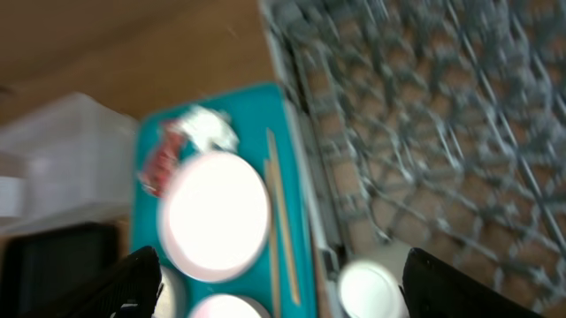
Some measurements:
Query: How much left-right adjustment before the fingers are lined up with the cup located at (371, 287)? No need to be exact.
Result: Best guess: 8 cm to the right.
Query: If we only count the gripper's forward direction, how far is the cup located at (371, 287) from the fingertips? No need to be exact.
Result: 11 cm along the approach axis.
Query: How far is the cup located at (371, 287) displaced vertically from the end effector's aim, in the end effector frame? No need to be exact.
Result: Go 13 cm down.
